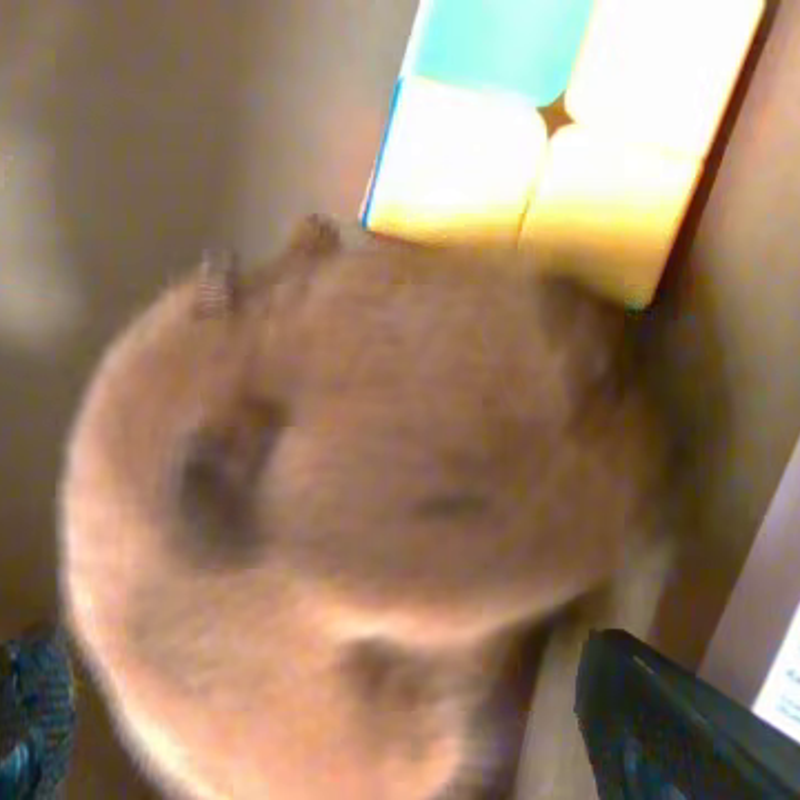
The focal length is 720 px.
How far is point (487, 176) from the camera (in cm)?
11.8
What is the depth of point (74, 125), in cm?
16.5
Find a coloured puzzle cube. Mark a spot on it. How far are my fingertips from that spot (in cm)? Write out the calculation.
Where the fingertips would meet: at (332, 662), depth ~ 9.5 cm
Coloured puzzle cube: at (558, 92), depth ~ 11.3 cm
Ahead = object depth - fingertip depth = 11.3 - 9.5 = 1.8 cm
Right of the fingertips ~ 3.6 cm
Down from the fingertips ~ -8.3 cm
Straight-line distance = sqrt(ahead**2 + right**2 + down**2) = sqrt(1.8**2 + 3.6**2 + (-8.3)**2) = 9.2 cm
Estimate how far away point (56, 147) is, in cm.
16.6
